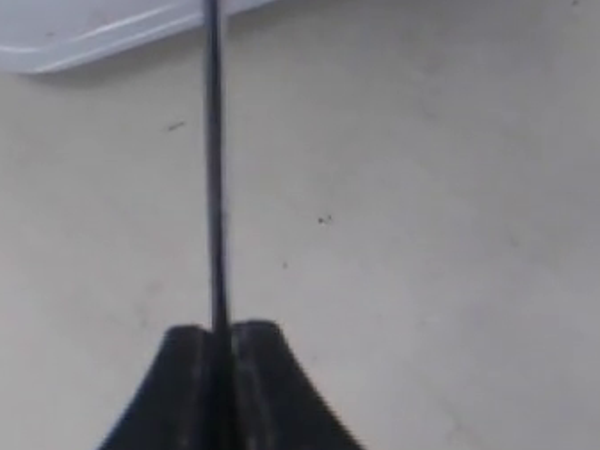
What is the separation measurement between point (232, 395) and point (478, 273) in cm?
10.3

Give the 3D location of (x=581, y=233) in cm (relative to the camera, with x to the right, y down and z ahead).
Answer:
(5.7, 0.1, 18.7)

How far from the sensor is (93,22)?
18.3cm

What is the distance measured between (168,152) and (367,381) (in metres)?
0.068

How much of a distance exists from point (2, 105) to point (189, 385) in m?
0.125

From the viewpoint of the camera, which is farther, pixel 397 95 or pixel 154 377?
pixel 397 95

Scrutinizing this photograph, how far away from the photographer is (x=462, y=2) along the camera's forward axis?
0.179 metres

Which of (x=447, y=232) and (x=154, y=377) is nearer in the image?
(x=154, y=377)

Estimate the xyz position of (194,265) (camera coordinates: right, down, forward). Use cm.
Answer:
(-2.4, 0.9, 20.2)

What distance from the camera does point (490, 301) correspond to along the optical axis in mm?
193

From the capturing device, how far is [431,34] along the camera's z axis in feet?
0.595

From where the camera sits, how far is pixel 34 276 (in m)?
0.209

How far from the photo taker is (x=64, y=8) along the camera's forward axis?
0.608 feet

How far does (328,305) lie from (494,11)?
7.2 centimetres

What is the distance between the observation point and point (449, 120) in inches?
7.28

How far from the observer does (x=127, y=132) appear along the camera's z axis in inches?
7.74

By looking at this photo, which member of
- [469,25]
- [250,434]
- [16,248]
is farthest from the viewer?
[16,248]

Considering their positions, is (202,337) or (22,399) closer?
(202,337)

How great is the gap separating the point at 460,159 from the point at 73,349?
0.334 feet

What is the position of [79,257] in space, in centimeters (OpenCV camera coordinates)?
(-5.2, 0.8, 20.6)

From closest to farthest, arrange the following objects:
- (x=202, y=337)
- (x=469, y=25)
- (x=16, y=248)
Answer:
(x=202, y=337)
(x=469, y=25)
(x=16, y=248)

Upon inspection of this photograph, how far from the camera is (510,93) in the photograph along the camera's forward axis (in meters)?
0.182
